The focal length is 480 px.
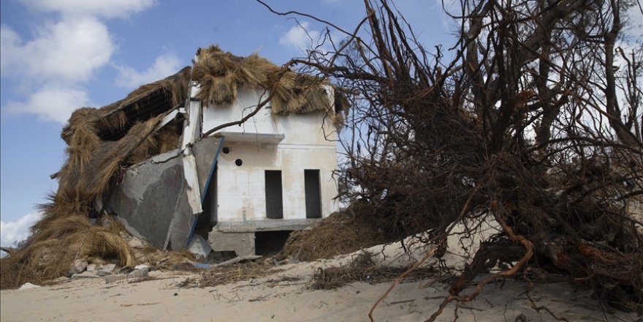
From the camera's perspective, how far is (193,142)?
38.3 ft

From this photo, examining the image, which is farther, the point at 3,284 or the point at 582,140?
the point at 3,284

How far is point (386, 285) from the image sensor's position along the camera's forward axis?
4391 mm

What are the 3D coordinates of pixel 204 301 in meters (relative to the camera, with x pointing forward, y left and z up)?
(4.89, 1.18, -1.43)

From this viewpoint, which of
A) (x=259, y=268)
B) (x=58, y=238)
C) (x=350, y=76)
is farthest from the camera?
(x=58, y=238)

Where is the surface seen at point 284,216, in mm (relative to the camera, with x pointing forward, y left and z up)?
(12492, 957, -1431)

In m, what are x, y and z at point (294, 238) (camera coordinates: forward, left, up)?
(10.53, 0.58, -1.69)

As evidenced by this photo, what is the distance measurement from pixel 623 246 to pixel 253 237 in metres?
9.49

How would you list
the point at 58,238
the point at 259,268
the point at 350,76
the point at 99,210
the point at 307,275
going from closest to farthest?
the point at 350,76 < the point at 307,275 < the point at 259,268 < the point at 58,238 < the point at 99,210

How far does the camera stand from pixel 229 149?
40.0 feet

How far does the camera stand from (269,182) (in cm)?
1399

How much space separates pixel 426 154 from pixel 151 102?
11.3 meters

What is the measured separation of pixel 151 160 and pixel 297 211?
387 centimetres

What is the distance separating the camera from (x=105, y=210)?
12.3m

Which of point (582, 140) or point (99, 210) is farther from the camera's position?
point (99, 210)

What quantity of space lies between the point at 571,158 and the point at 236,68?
9.77m

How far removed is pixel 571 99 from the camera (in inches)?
119

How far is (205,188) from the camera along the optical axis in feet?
37.6

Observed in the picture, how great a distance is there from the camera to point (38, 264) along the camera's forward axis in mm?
9305

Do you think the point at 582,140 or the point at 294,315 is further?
the point at 294,315

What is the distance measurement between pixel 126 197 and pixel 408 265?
9.13 metres

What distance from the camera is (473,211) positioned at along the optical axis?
3287 mm

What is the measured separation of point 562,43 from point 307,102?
8861mm
